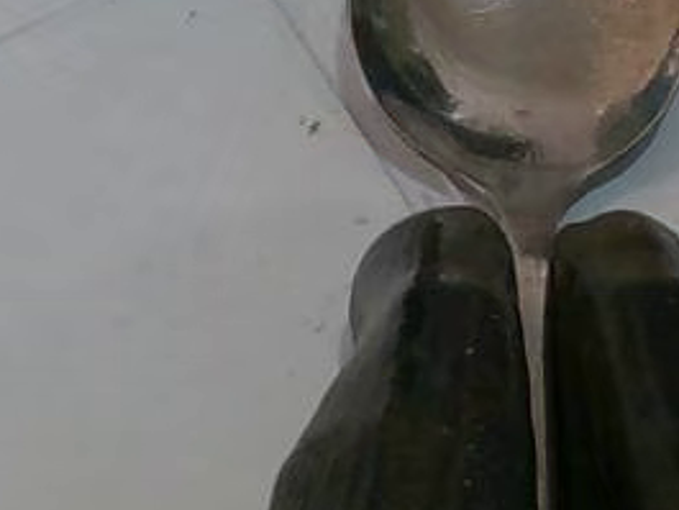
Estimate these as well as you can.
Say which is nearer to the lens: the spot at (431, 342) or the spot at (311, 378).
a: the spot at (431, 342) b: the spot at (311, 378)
a
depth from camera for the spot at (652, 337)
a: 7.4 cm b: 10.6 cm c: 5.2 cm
a
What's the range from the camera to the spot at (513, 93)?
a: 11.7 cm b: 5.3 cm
a
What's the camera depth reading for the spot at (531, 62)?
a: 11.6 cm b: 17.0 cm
a
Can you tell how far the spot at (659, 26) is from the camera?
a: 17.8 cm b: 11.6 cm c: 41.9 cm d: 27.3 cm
b
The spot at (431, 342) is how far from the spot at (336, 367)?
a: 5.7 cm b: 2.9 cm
b
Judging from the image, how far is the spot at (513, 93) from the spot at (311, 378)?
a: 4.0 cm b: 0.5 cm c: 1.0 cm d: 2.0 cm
a
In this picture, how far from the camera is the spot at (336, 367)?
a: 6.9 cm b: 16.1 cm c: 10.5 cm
c
